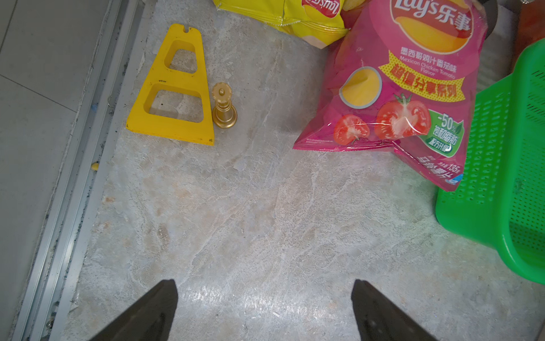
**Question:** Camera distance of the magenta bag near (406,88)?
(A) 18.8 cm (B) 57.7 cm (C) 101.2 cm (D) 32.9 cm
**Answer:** (A) 18.8 cm

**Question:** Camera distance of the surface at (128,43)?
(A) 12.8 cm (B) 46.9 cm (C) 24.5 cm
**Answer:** (C) 24.5 cm

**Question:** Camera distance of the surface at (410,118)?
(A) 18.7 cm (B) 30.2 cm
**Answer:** (A) 18.7 cm

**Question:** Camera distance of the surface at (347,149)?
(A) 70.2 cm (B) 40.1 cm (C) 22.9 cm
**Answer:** (C) 22.9 cm

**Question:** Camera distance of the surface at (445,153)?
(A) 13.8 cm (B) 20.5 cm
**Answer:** (B) 20.5 cm

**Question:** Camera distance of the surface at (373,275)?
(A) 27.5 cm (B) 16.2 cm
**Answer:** (A) 27.5 cm

